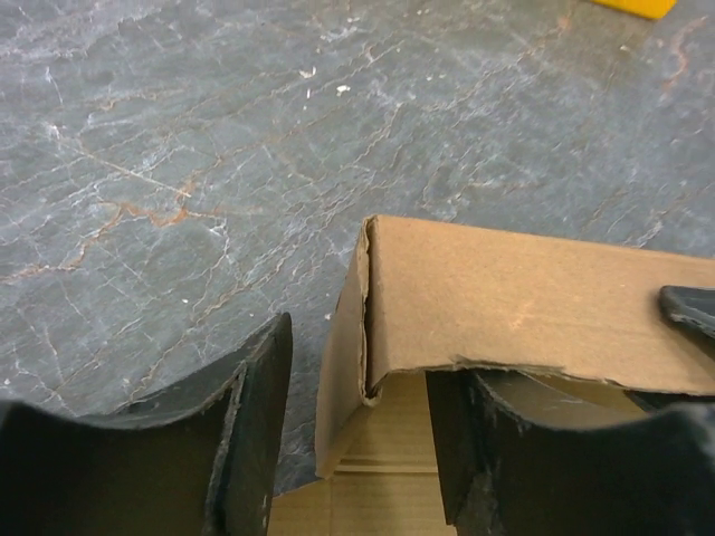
Looking down from my wrist, is the box at (537, 341) off to my left?
=> no
